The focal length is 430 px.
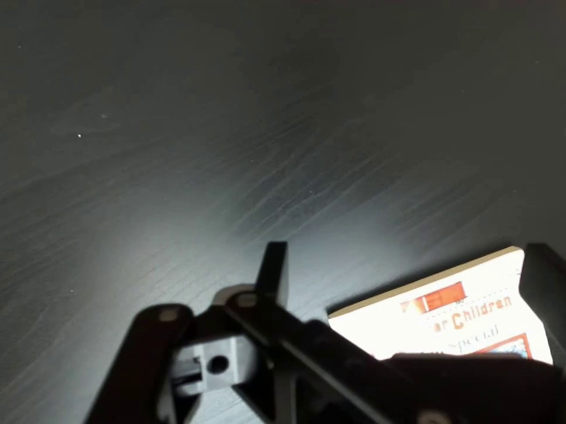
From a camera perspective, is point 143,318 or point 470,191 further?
point 470,191

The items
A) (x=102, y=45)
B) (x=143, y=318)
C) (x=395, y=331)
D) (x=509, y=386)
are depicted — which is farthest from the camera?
(x=395, y=331)

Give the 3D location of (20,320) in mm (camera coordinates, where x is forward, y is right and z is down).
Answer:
(276, -157, 65)

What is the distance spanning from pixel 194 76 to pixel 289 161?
0.075m

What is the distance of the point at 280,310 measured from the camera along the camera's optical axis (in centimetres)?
11.2

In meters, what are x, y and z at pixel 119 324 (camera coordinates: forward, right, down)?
(0.278, -0.100, 0.070)

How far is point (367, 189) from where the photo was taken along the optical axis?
273mm

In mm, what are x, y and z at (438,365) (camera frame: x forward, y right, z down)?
(91, 34, 33)

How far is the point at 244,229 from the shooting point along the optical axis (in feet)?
0.898

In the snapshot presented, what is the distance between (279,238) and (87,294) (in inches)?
4.76

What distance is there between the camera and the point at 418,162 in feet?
0.892

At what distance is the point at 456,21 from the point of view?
263 millimetres

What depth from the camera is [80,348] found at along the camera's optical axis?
0.279 metres

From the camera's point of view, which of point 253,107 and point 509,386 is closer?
point 509,386

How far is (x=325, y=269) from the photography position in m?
0.278

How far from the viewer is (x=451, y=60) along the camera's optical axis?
266 millimetres

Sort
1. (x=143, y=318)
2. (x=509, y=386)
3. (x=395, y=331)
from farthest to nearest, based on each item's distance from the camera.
(x=395, y=331)
(x=143, y=318)
(x=509, y=386)

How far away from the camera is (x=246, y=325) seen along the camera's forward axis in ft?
0.348

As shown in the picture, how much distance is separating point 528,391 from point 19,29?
296 mm

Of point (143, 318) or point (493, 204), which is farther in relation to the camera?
point (493, 204)

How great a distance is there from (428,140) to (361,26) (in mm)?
82

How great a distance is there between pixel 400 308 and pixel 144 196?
0.578 ft
